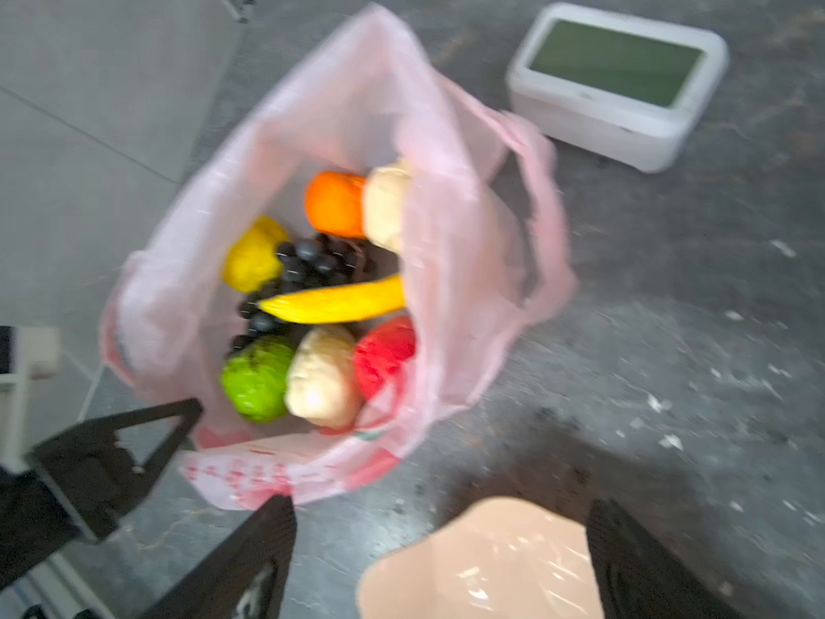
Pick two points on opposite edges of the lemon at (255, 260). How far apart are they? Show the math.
Actual size ≈ 6.7 cm
Edge pixels: (231, 287), (284, 230)
Apparent size = √((284 - 231)² + (287 - 230)²) = 78 px
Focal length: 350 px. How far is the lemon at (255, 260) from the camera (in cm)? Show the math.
Distance from the camera = focal length × actual size / apparent size = 350 × 6.7 / 78 = 30.1 cm
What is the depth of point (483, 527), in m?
0.211
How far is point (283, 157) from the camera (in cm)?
24.4
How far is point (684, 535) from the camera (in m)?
0.224
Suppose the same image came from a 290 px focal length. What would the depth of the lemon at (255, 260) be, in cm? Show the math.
Distance from the camera = focal length × actual size / apparent size = 290 × 6.7 / 78 = 24.9 cm
